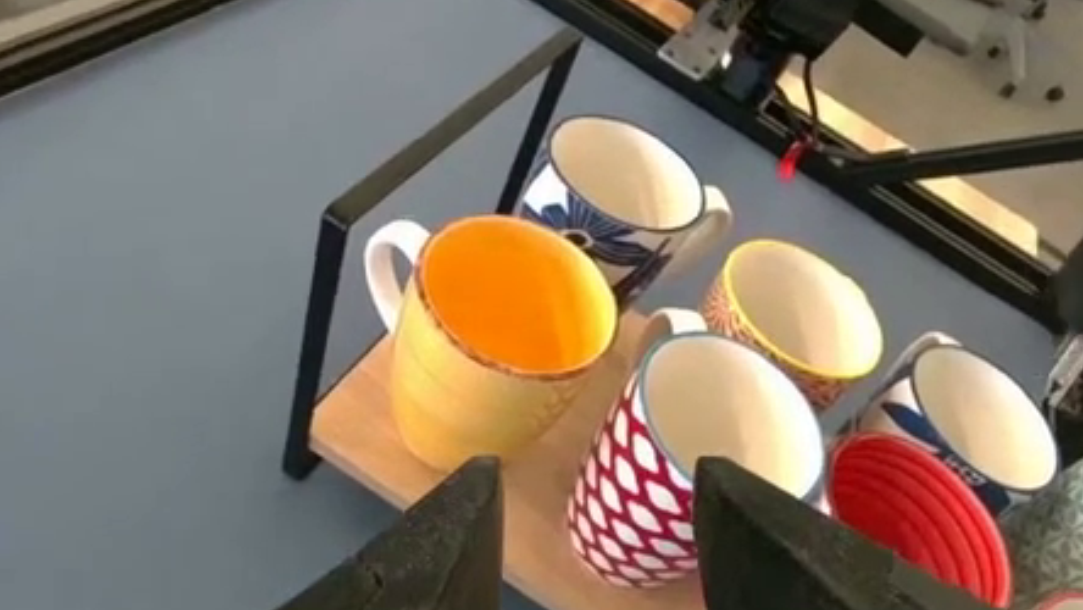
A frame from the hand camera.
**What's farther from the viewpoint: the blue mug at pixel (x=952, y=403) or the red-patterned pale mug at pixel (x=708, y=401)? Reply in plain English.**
Depth comparison of the blue mug at pixel (x=952, y=403) and the red-patterned pale mug at pixel (x=708, y=401): the farther is the blue mug.

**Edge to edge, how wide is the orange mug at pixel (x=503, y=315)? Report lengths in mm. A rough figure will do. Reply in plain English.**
For the orange mug at pixel (x=503, y=315), the width is 94 mm.

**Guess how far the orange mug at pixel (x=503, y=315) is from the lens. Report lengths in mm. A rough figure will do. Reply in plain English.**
From the viewpoint of this photo, the orange mug at pixel (x=503, y=315) is 350 mm away.

